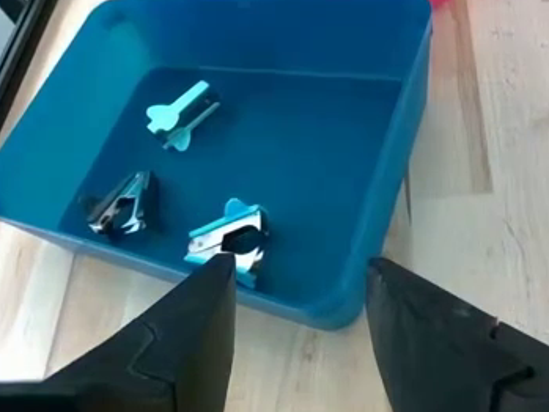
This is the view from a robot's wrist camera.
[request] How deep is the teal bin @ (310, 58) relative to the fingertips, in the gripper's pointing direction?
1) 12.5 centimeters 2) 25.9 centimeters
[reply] 2
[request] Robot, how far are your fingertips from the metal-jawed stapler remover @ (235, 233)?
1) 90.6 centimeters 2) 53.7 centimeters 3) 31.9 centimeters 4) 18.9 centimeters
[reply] 4
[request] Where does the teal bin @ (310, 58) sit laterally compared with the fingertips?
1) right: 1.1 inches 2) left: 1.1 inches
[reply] 1
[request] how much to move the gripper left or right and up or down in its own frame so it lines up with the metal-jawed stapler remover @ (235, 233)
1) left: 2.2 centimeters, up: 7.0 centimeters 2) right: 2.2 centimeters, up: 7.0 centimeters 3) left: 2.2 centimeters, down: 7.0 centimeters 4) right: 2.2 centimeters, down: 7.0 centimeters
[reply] 3
